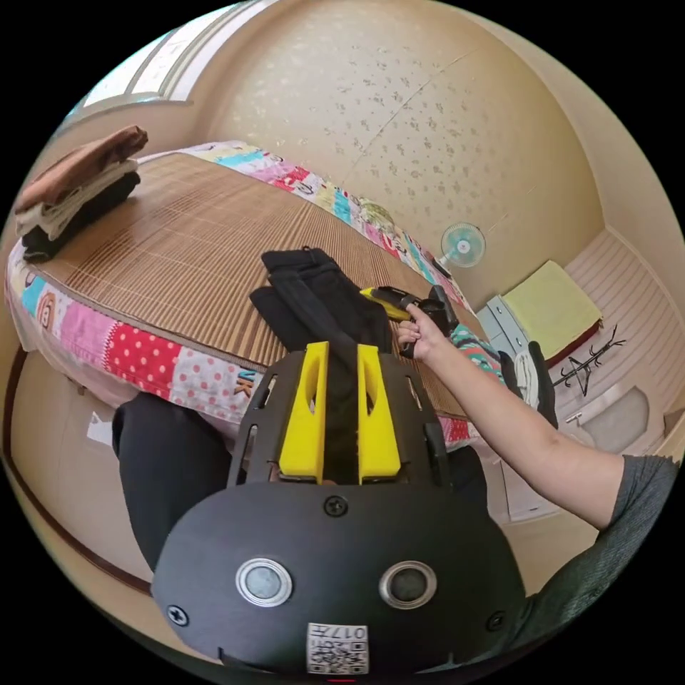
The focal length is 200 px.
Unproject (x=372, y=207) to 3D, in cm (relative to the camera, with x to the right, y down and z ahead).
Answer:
(20.1, -107.3, 131.2)

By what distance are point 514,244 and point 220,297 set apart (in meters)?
2.738

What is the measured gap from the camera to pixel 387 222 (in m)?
1.313

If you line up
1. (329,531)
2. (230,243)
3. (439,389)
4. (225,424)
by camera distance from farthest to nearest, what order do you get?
(439,389)
(230,243)
(225,424)
(329,531)

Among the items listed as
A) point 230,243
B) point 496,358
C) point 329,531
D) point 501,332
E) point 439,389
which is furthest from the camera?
point 501,332

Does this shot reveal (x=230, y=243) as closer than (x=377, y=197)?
Yes

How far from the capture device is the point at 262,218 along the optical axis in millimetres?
530

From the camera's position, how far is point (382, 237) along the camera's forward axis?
1151 millimetres

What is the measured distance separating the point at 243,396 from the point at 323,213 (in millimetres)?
906

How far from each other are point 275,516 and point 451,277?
82.84 inches

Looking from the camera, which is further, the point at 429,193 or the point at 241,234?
the point at 429,193

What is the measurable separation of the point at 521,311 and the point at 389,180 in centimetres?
212.5

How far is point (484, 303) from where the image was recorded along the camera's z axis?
7.536 feet

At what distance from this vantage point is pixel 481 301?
2.280m

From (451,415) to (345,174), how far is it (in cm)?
181.7

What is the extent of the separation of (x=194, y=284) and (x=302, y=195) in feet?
2.772

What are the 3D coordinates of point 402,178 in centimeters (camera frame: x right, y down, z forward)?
(47.3, -143.5, 129.3)

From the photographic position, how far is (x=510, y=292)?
2081mm

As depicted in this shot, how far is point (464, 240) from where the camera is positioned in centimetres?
140.8

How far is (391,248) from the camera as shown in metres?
1.114

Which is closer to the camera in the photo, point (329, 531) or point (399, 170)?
point (329, 531)

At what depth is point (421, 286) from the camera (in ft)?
3.441

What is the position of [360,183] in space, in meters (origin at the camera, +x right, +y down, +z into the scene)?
(0.125, -1.383, 1.345)
